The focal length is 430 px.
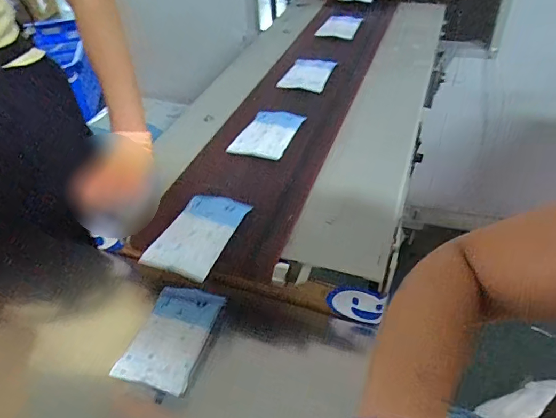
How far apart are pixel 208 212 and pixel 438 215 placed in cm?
132.1

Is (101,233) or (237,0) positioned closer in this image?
(101,233)

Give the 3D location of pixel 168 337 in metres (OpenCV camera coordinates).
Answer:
(-0.130, 0.152, 0.509)

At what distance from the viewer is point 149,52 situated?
1.513 metres

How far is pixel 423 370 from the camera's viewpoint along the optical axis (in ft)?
1.191

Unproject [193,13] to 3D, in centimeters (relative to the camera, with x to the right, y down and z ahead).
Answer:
(-28.6, -66.0, 144.8)

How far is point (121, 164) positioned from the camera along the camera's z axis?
24.38 inches

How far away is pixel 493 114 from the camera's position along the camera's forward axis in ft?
4.373

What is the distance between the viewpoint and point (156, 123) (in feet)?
4.103

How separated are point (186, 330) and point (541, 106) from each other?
1266mm

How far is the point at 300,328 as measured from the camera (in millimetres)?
592

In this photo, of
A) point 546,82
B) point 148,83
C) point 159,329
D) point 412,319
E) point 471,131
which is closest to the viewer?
point 412,319

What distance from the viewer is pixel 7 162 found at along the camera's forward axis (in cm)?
60.2

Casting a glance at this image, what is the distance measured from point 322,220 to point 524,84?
970 mm

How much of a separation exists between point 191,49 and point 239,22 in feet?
0.699

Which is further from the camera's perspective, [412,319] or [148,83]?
[148,83]

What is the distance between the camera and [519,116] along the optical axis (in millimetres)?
1329

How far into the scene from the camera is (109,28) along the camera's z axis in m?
0.580

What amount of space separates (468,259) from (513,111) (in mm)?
1186

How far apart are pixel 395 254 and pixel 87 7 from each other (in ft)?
1.690

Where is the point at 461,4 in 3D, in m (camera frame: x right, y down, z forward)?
(0.529, -0.589, 1.230)

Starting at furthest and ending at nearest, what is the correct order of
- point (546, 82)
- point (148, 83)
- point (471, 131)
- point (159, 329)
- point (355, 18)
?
point (148, 83), point (471, 131), point (546, 82), point (355, 18), point (159, 329)

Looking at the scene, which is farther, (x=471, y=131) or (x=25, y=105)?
(x=471, y=131)
